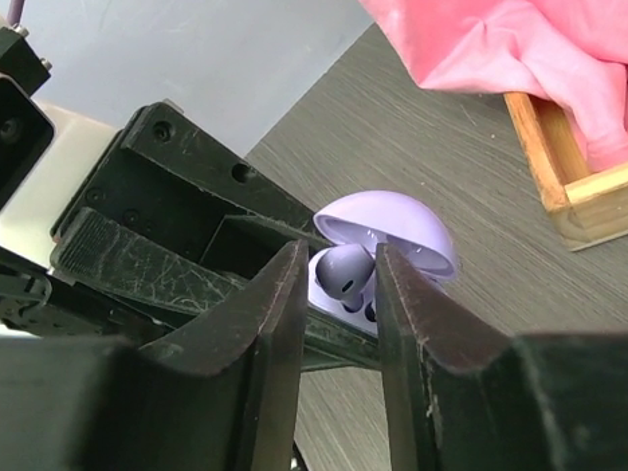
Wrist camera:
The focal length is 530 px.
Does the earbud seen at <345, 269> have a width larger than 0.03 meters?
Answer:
No
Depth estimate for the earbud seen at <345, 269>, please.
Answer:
~6.1 inches
